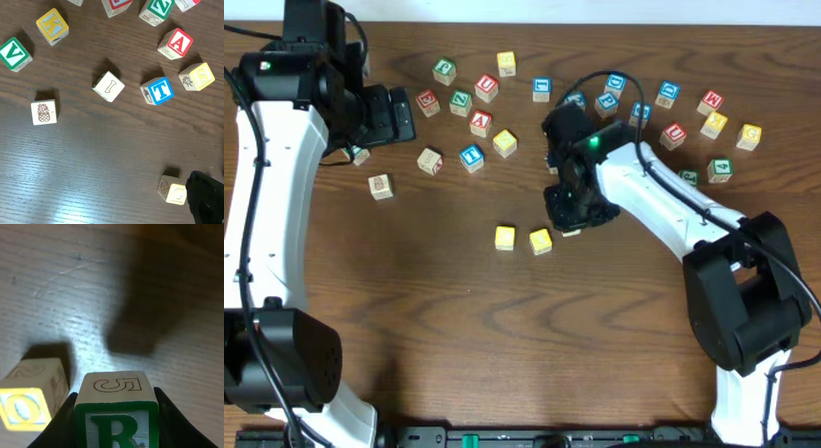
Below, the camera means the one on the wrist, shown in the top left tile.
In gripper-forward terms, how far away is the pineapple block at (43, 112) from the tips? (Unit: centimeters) 16.3 centimeters
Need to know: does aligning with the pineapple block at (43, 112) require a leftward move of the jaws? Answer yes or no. Yes
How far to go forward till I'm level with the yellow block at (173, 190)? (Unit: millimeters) 145 millimeters
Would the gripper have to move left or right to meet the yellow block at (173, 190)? Right
